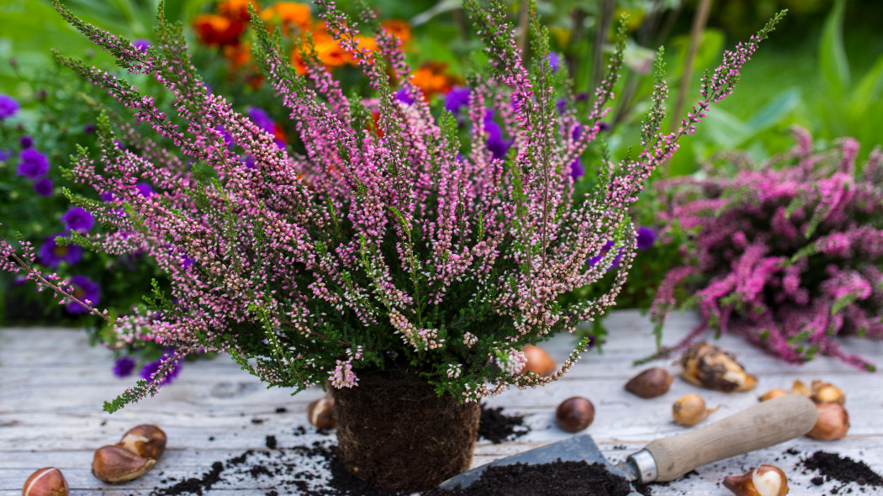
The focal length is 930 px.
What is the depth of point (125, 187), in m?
0.55
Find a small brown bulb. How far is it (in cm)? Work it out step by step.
Location: (714, 369)
Opposite edges: (681, 356), (756, 385)
Span in the image = √((756 − 681)² + (385 − 356)²) = 80 px
True span ≈ 6.8 cm
Distance from the camera = focal length × true span / span in the image = 930 × 6.8 / 80 = 79.0 cm
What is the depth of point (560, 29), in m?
1.09
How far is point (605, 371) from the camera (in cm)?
82.9
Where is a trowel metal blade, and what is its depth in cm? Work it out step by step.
Location: (548, 456)
Opposite edges: (439, 485), (633, 475)
Span in the image = √((633 − 439)² + (485 − 475)²) = 194 px
True span ≈ 13.8 cm
Distance from the camera = focal length × true span / span in the image = 930 × 13.8 / 194 = 66.2 cm
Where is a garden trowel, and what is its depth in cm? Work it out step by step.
Location: (678, 447)
Opposite edges: (442, 484), (813, 421)
Span in the image = √((813 − 442)² + (484 − 421)²) = 376 px
True span ≈ 26.8 cm
Distance from the camera = focal length × true span / span in the image = 930 × 26.8 / 376 = 66.3 cm
